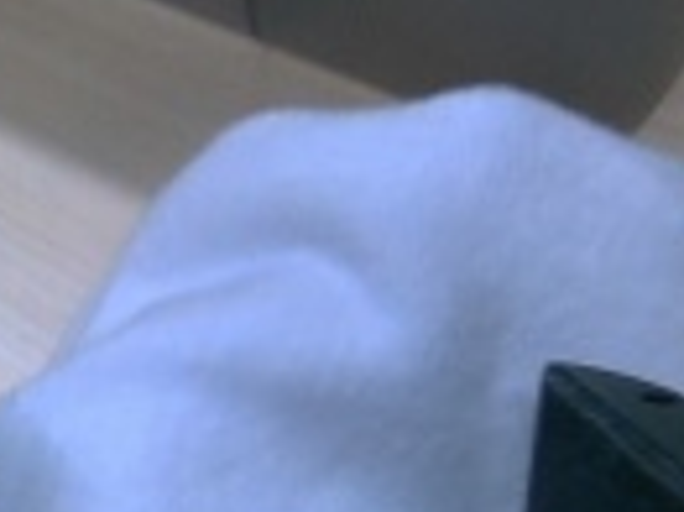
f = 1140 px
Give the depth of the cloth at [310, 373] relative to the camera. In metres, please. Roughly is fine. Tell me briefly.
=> Seen from the camera, the cloth at [310, 373] lies at a depth of 0.10 m.
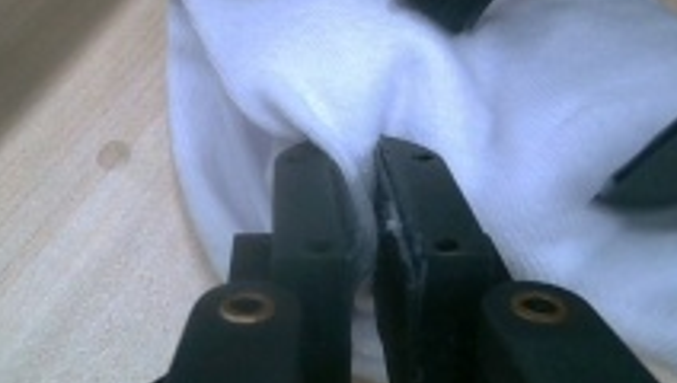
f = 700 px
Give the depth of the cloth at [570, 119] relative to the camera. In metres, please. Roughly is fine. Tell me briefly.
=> Seen from the camera, the cloth at [570, 119] lies at a depth of 0.11 m.
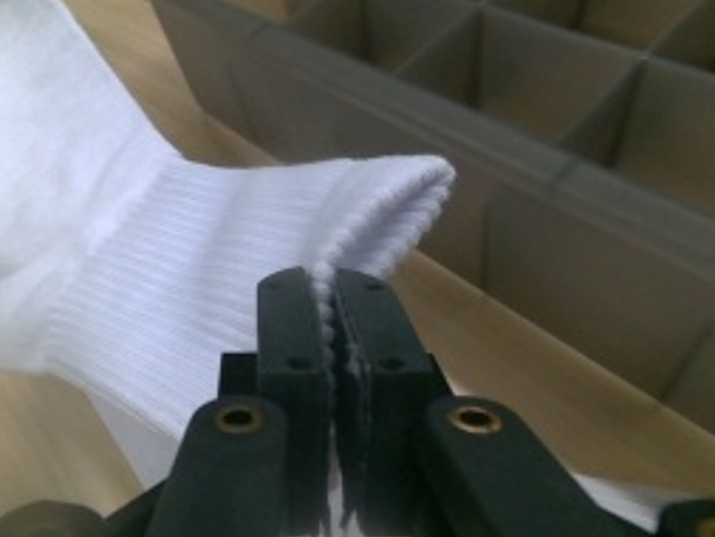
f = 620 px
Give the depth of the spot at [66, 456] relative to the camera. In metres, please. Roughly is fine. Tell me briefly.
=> Seen from the camera, the spot at [66, 456] lies at a depth of 0.19 m.
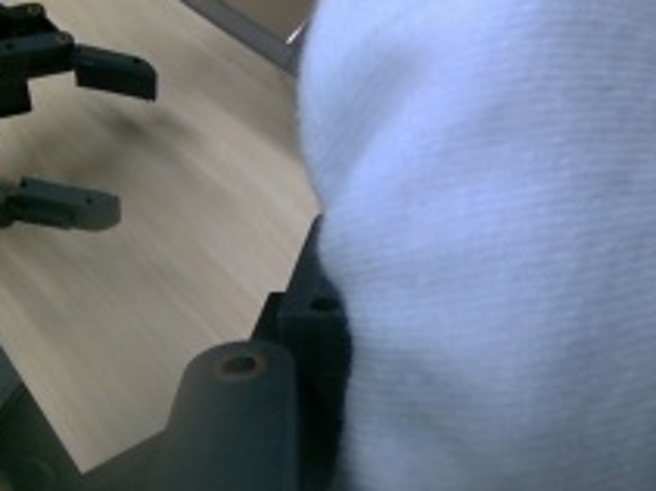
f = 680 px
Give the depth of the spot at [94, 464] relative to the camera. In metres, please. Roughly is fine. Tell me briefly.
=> Seen from the camera, the spot at [94, 464] lies at a depth of 0.32 m.
